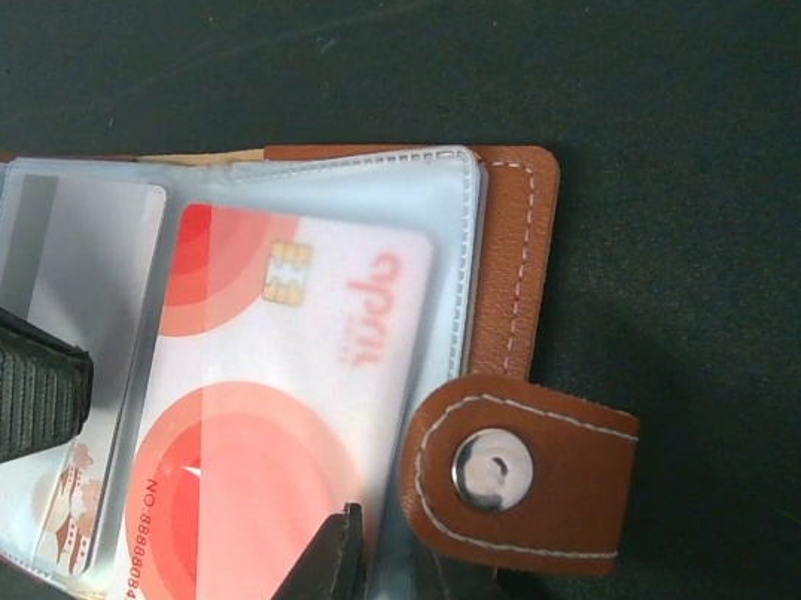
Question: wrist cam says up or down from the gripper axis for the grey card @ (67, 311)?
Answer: Shift up, then it points at the grey card @ (67, 311).

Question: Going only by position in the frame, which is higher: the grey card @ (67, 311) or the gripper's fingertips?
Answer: In the frame, the grey card @ (67, 311) appears higher than the gripper's fingertips.

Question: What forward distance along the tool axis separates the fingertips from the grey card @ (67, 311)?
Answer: 4.8 cm forward.

